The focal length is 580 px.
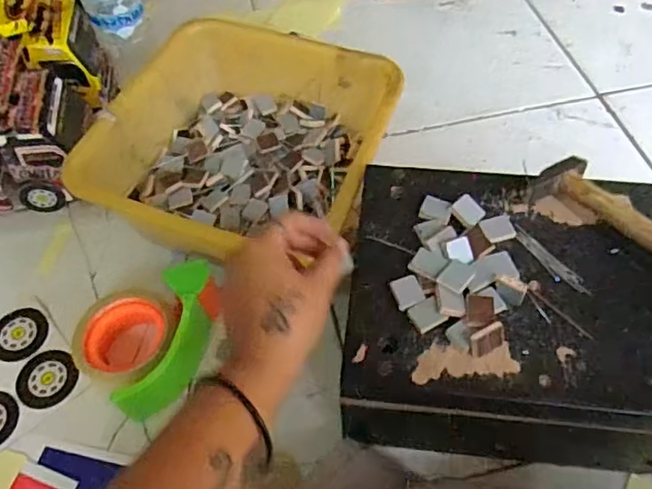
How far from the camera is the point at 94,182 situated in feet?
1.86

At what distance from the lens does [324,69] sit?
2.130ft

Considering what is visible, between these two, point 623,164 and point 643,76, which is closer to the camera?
point 623,164

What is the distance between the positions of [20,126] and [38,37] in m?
0.15

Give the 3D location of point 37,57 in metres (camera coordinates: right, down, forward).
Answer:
(-0.328, -0.212, 0.661)

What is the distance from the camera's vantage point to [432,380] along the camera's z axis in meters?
0.41

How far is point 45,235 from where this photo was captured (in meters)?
0.66

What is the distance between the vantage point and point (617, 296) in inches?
17.09

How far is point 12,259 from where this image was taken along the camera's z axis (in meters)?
0.64

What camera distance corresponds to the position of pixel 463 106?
746mm

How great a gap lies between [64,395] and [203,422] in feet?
1.05

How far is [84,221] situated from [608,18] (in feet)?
2.51

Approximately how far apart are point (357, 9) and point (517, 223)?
1.729ft

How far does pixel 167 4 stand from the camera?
0.89 meters

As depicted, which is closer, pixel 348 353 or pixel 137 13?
pixel 348 353

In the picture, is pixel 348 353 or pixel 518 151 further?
pixel 518 151

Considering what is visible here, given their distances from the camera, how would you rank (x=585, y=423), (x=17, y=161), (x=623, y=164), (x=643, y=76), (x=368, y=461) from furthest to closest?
(x=643, y=76) → (x=623, y=164) → (x=17, y=161) → (x=368, y=461) → (x=585, y=423)

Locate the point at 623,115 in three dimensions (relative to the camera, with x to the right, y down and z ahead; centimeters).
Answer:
(36.8, -16.0, 71.9)

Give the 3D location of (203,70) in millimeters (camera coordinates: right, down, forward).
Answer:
(-148, -210, 703)

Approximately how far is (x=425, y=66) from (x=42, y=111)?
48.7cm

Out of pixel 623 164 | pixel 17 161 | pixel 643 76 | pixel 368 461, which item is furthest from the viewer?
pixel 643 76

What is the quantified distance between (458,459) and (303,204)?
11.02 inches

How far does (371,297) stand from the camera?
0.44 meters
